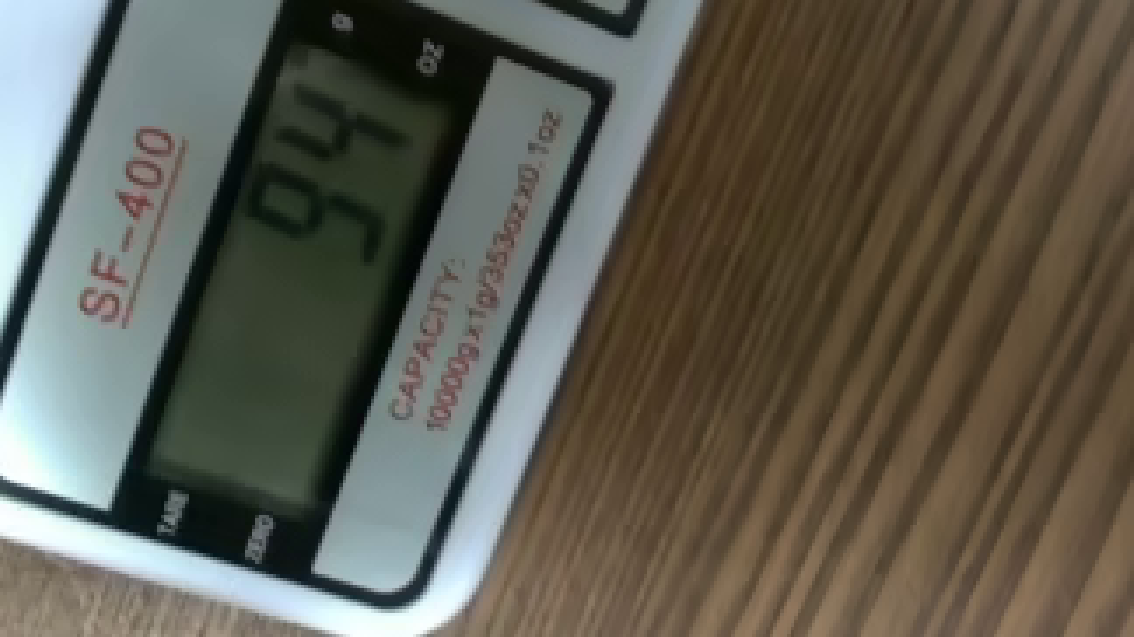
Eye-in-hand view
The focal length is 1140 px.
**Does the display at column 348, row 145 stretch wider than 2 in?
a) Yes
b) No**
b

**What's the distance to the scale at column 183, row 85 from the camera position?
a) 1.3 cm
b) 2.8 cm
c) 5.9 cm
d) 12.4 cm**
d

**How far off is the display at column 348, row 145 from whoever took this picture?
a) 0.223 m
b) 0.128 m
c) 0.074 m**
b

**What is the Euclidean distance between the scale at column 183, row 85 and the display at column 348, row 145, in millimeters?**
19 mm

